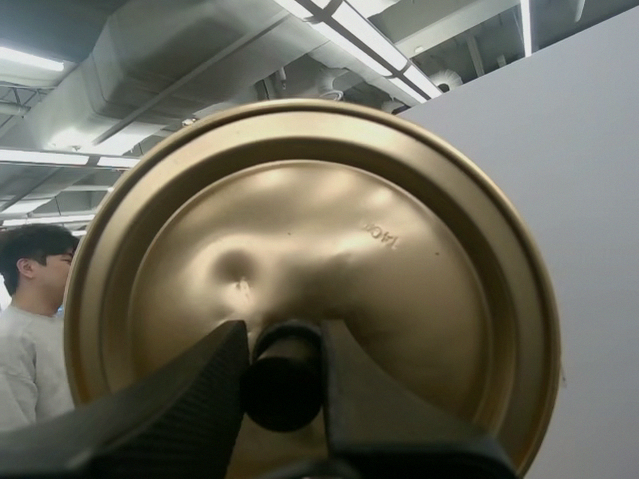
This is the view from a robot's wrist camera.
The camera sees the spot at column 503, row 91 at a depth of 55.2 cm.
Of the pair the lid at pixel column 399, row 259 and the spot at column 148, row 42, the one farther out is the spot at column 148, row 42.
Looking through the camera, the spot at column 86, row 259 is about 14.9 cm away.
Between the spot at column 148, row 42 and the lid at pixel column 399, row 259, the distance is 297.0 cm.
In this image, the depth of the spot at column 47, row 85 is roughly 319.0 cm.
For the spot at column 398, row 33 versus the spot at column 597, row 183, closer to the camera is the spot at column 597, row 183.
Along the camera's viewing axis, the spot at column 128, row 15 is 262.1 cm out.
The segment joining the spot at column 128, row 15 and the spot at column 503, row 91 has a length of 293.0 cm.
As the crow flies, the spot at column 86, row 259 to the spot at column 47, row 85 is 398.1 cm.
